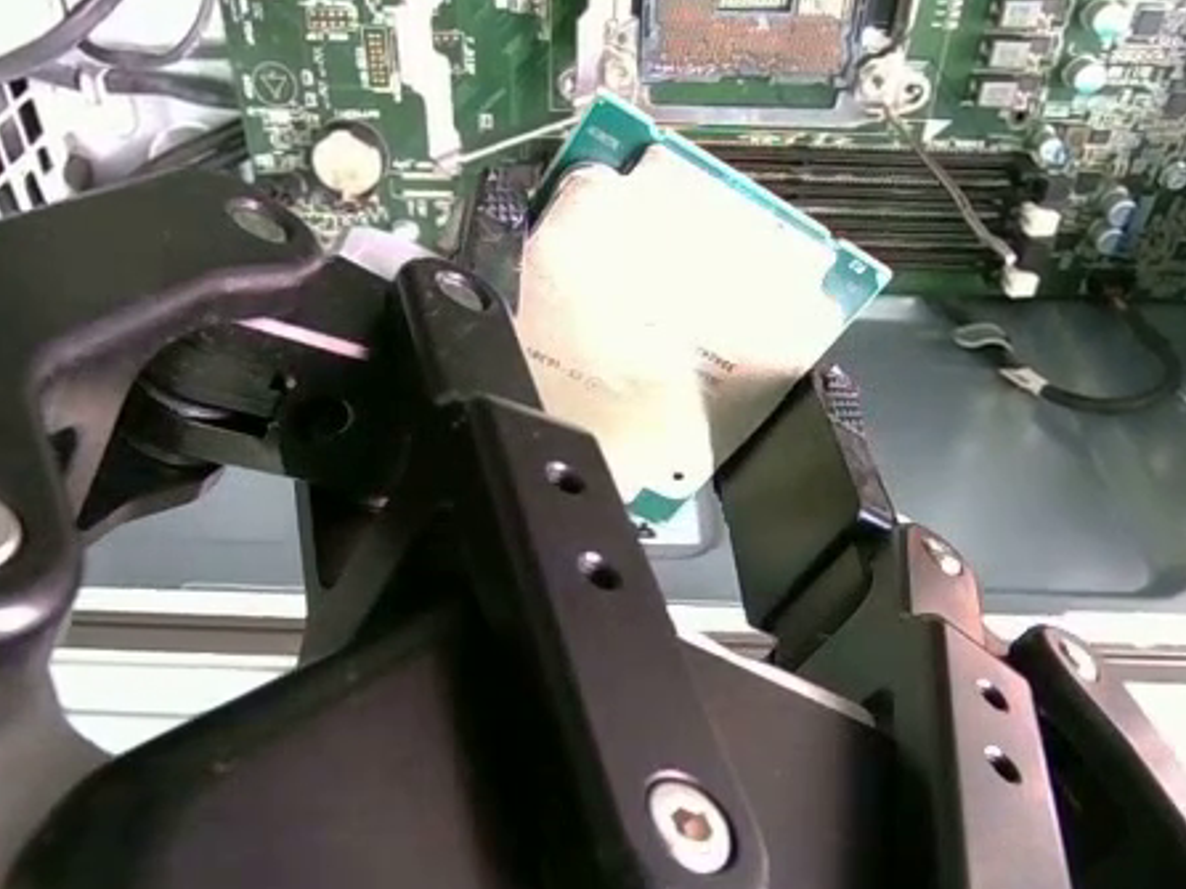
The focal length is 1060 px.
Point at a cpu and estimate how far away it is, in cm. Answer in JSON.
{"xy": [688, 311], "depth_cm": 14.6}
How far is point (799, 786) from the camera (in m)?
0.088
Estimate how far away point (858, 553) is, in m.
0.135
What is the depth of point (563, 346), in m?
0.147
